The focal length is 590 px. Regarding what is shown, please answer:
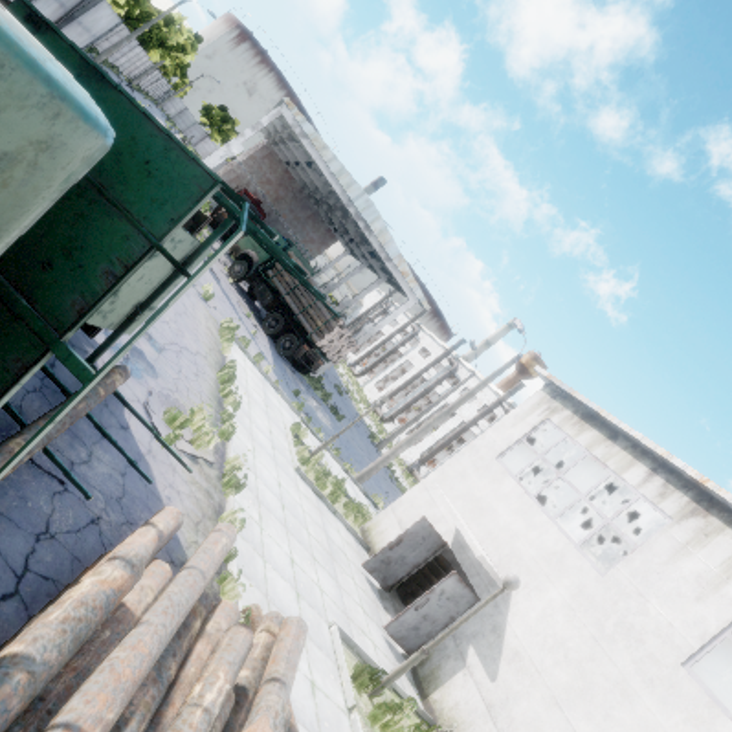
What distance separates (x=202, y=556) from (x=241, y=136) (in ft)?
89.6

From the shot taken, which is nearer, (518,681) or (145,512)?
(145,512)

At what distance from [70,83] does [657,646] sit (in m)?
13.2

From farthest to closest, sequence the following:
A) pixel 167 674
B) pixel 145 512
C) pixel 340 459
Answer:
pixel 340 459 → pixel 145 512 → pixel 167 674

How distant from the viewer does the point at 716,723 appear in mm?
10309

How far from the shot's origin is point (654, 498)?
14140 millimetres

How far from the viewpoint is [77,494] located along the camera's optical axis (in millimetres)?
7249

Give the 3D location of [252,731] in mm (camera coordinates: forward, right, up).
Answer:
(4925, -878, -2816)

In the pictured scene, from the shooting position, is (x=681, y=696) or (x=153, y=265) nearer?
(x=153, y=265)

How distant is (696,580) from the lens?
1218 cm

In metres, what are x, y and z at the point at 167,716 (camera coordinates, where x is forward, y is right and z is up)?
(5.21, -1.62, -2.85)

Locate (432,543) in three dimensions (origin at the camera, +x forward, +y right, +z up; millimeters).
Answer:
(17039, 1887, -4904)

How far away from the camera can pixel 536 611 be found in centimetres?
1386

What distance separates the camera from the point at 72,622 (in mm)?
4368

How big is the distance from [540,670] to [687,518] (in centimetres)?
461

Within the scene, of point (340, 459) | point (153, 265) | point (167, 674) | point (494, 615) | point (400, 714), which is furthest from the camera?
point (340, 459)

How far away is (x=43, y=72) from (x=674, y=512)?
1456cm

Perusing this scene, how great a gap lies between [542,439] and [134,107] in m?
18.3

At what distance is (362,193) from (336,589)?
2331cm

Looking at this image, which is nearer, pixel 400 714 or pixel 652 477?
pixel 400 714

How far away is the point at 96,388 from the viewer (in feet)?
27.4

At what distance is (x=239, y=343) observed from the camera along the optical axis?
863 inches

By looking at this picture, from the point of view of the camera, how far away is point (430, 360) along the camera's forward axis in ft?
223
